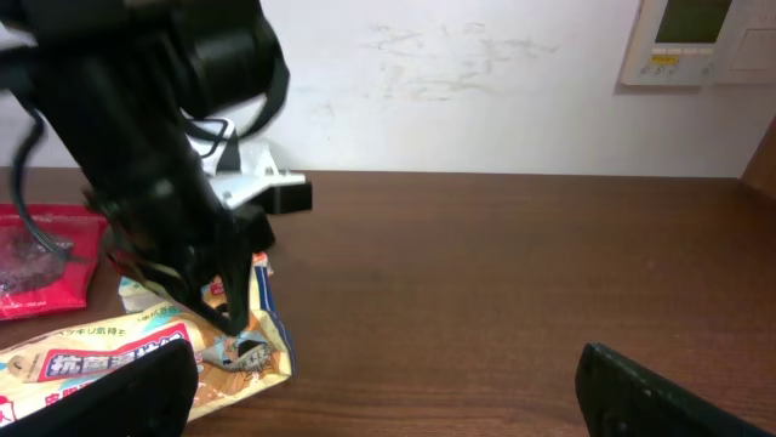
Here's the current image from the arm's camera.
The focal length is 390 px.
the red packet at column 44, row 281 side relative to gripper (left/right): left
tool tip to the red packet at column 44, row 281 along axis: 22 centimetres
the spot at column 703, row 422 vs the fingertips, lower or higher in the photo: lower
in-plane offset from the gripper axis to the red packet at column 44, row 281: left 31 centimetres, then down 13 centimetres
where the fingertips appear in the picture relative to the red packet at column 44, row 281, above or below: below
